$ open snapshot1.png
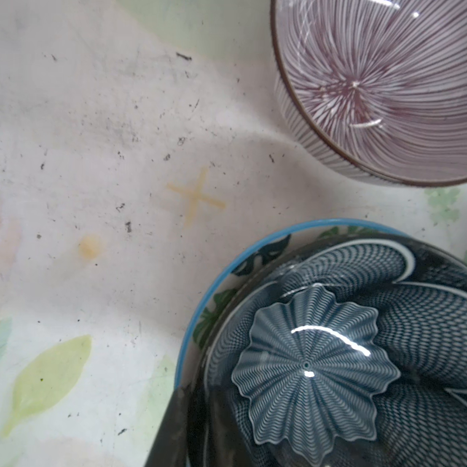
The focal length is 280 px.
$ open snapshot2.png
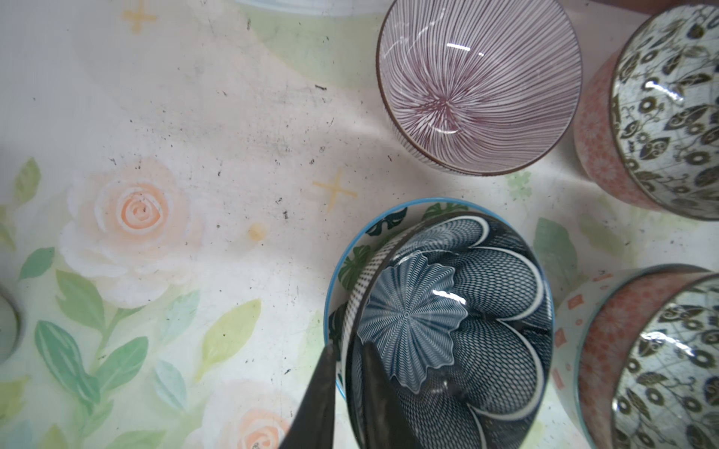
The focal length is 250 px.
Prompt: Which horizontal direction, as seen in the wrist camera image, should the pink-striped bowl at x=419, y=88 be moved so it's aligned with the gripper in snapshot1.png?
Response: Left.

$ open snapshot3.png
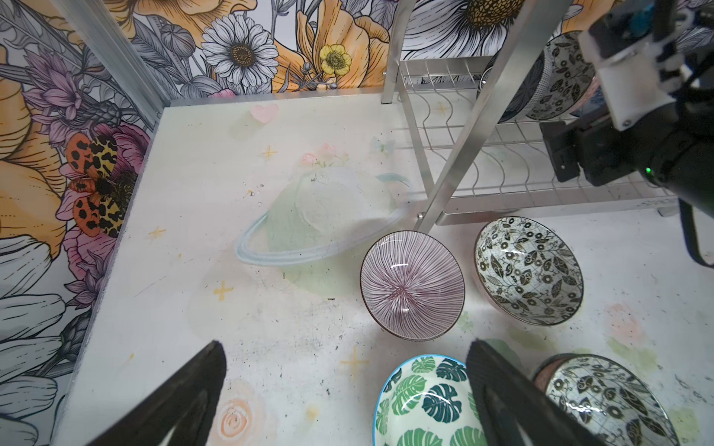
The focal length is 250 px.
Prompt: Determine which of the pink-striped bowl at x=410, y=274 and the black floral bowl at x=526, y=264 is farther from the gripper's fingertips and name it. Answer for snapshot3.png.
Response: The black floral bowl.

